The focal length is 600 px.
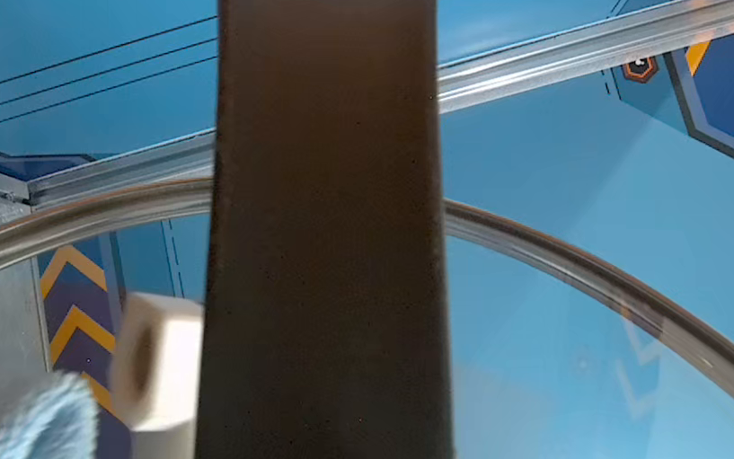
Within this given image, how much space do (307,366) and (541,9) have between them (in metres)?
0.689

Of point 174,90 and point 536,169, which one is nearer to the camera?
point 174,90

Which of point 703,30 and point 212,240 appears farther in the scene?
point 703,30

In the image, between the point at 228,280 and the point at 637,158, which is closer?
the point at 228,280

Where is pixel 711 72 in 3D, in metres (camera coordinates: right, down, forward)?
(0.436, -0.190, 0.805)

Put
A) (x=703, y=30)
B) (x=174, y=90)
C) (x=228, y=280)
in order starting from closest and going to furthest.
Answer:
1. (x=228, y=280)
2. (x=174, y=90)
3. (x=703, y=30)

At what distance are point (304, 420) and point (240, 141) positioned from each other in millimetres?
38

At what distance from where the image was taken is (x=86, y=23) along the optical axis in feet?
1.517

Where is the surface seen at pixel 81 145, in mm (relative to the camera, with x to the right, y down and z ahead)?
(-345, -95, 695)

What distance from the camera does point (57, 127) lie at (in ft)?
2.072

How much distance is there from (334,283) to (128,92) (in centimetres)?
58.7

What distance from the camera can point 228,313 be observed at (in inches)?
3.10

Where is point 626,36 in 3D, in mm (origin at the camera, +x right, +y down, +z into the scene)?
(323, -229, 782)

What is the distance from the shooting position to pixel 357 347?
8.0cm

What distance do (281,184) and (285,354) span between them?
0.023m

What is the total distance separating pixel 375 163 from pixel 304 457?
39 mm

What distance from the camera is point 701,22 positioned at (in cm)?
78.4

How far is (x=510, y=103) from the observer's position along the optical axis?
80.5 centimetres

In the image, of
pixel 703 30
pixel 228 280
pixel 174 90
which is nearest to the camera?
pixel 228 280

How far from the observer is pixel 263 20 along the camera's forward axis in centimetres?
9.5

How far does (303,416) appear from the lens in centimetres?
7.6

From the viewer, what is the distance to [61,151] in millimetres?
694

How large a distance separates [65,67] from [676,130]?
0.717m
